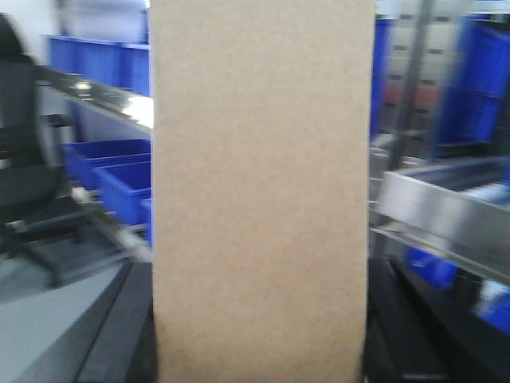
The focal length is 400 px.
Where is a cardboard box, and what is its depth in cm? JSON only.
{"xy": [264, 183], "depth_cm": 8.7}
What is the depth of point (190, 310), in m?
0.09
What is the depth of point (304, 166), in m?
0.09
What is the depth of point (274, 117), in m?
0.09
